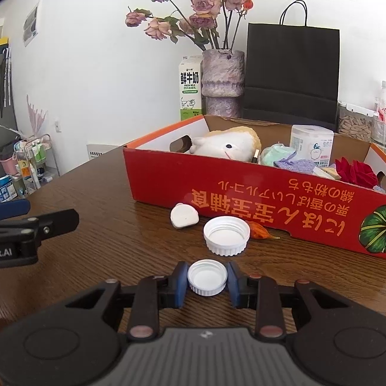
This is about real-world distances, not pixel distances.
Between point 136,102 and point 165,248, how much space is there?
2.828 ft

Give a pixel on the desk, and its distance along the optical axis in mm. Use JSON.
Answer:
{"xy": [117, 237], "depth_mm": 215}

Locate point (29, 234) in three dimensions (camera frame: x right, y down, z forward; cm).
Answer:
(-9.0, 2.0, 9.4)

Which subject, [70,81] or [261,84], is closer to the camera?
[261,84]

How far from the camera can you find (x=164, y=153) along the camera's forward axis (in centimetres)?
21.3

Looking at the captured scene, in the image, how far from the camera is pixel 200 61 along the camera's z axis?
604mm

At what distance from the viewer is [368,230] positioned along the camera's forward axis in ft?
0.50

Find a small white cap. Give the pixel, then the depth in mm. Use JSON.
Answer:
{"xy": [207, 280], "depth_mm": 122}

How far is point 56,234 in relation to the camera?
0.14 metres

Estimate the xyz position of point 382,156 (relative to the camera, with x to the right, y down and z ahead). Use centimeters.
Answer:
(27.7, -6.3, 23.3)

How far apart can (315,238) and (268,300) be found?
14.4 cm

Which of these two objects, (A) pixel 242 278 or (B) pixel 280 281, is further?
(B) pixel 280 281

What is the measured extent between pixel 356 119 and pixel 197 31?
50.2 centimetres

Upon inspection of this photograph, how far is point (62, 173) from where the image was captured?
1553 mm

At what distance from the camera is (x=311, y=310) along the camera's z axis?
0.06 meters

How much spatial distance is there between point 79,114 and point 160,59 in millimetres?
679

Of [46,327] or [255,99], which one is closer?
[46,327]

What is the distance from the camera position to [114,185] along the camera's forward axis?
1.057 feet

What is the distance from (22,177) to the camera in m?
1.43
